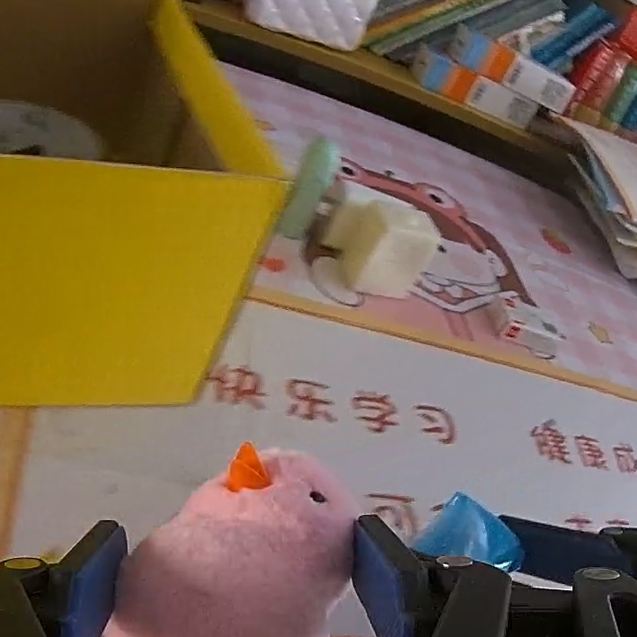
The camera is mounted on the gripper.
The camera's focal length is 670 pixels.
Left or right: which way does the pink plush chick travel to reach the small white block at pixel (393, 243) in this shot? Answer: Right
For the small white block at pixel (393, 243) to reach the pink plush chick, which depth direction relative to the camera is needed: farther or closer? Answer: Closer
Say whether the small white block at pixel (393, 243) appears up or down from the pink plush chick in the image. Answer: Up
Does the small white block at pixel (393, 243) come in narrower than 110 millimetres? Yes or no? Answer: Yes
